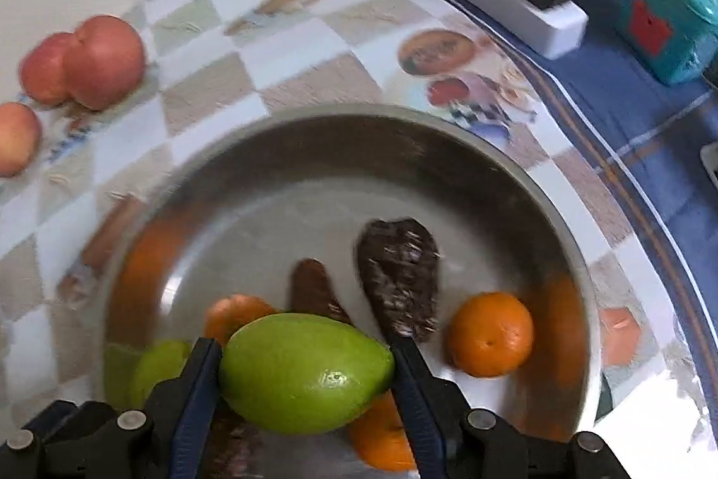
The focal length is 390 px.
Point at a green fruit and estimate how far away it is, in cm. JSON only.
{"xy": [291, 372], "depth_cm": 10.2}
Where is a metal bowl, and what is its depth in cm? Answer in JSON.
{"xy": [291, 187], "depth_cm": 20.4}
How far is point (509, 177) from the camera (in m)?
0.150
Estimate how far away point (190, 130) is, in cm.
23.6
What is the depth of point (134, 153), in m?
0.246
